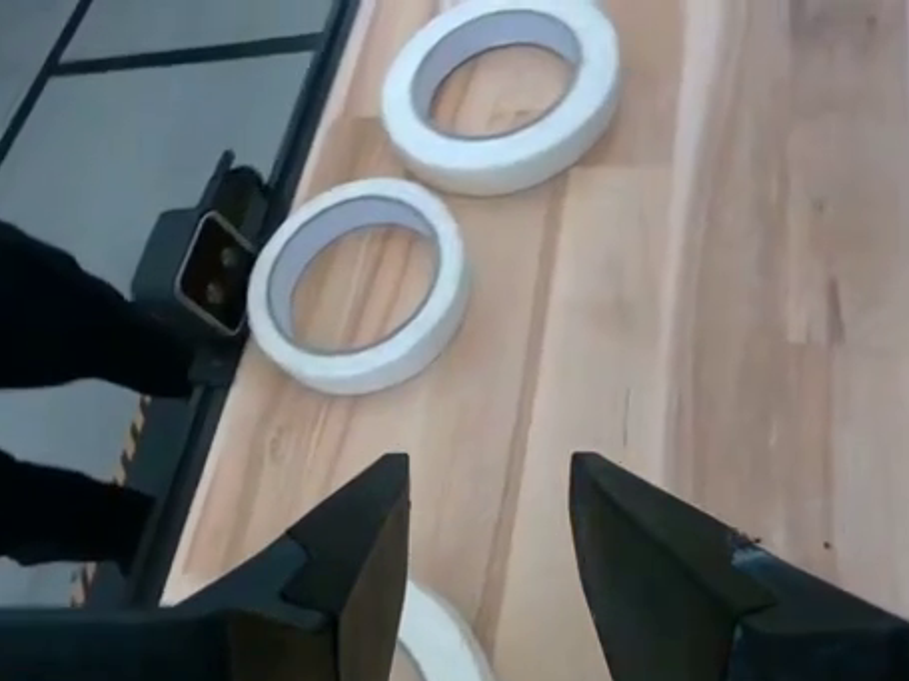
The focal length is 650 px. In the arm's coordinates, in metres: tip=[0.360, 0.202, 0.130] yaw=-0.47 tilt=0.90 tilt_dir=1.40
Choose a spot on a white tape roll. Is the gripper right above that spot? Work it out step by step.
White tape roll: at (496, 162)
Where the gripper would land: (592, 587)
Gap right in the image ≈ -0.018 m
Gap up in the image ≈ 0.177 m
Image right, in the arm's axes = (cos(yaw), sin(yaw)) = (cos(-0.47), sin(-0.47)) = (0.892, -0.453)
Image up, in the arm's axes = (-sin(yaw), cos(yaw)) = (0.453, 0.892)
Move = gap right × image right + gap up × image up = -0.018 × (0.892, -0.453) + 0.177 × (0.453, 0.892) = (0.064, 0.166) m
Target = tip + move = (0.360, 0.202) + (0.064, 0.166) = (0.424, 0.368) m
Length of the move = √(0.064² + 0.166²) = 0.178 m
Lined up (within 0.02 m)? 0.178 ≥ 0.02, so no
